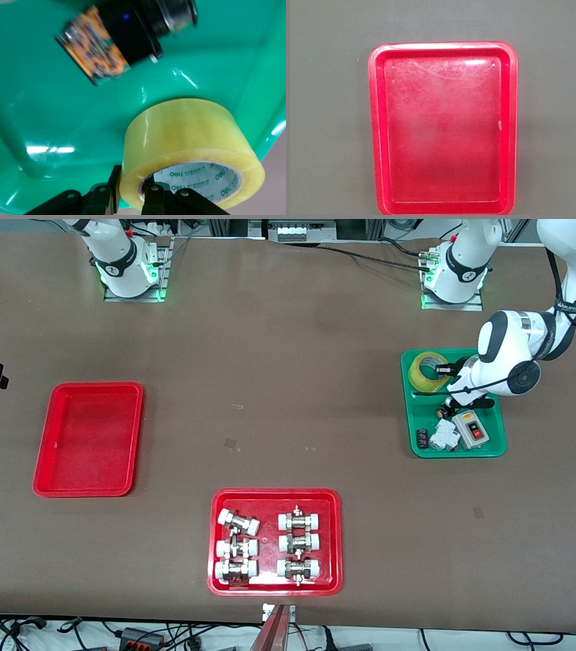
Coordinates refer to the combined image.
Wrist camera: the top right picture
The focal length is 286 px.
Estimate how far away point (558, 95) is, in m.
0.537
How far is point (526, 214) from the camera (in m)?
0.578
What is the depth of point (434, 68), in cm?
53.4
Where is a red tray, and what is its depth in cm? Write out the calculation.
Position in the image: (441, 51)
Opposite edges: (372, 131), (516, 130)
Size in pixels = √((516 - 372)² + (131 - 130)²) = 144 px
Physical size ≈ 26.5 cm
Depth = focal length · physical size / size in pixels = 286 · 26.5 / 144 = 52.6 cm
